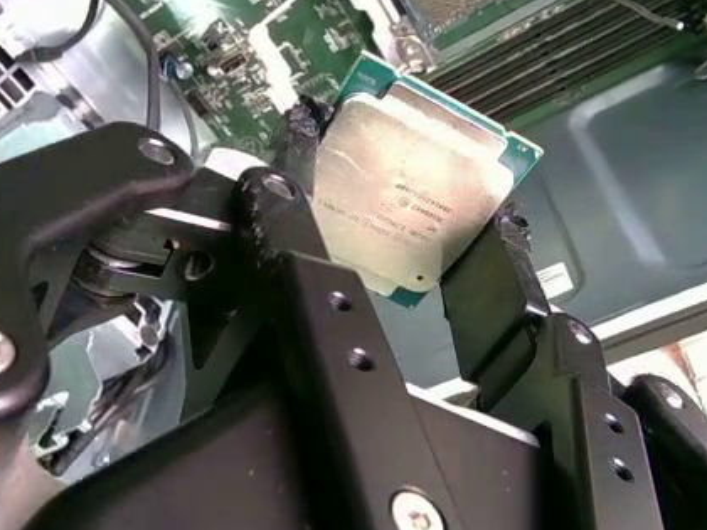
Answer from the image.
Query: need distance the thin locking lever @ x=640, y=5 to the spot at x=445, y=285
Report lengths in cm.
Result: 20.9 centimetres
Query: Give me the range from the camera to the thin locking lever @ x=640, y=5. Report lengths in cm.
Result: 29.1 centimetres
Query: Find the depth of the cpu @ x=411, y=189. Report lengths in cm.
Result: 14.4 centimetres
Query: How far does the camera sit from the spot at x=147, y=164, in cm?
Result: 10.0 centimetres
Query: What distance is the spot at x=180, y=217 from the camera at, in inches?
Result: 4.1 inches
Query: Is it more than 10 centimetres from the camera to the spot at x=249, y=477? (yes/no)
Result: no
